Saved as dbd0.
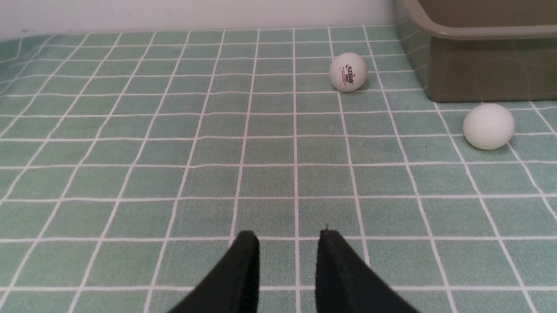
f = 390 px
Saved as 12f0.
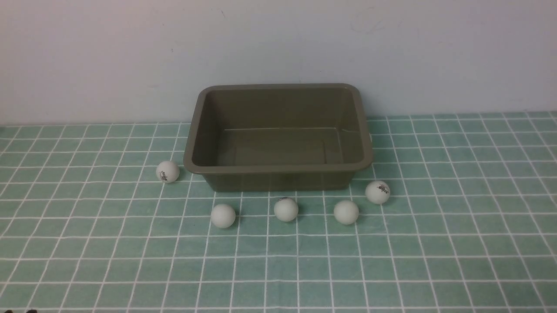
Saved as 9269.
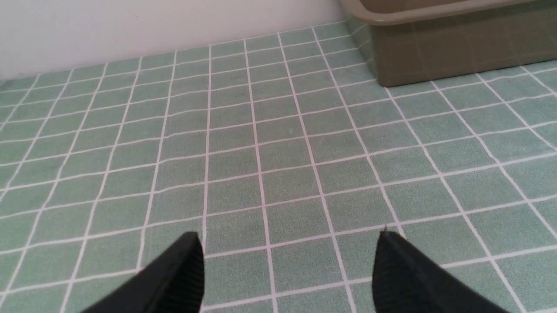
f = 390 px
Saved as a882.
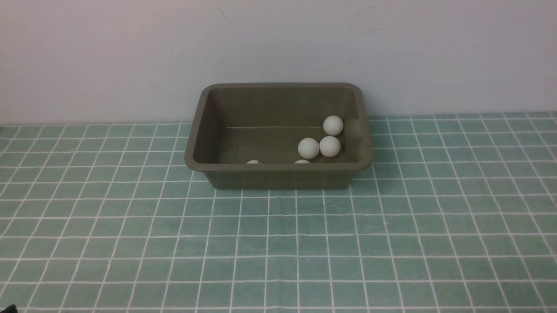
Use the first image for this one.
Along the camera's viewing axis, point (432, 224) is 293 millimeters out.
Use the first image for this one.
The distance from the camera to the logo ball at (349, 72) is 402 millimeters.
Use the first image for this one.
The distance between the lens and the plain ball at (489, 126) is 330 millimeters.
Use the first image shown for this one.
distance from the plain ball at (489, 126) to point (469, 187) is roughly 56 millimeters
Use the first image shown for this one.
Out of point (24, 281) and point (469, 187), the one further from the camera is point (469, 187).
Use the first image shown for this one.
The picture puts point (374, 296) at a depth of 80 millimeters.
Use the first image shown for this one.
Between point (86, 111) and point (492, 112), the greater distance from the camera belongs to point (86, 111).
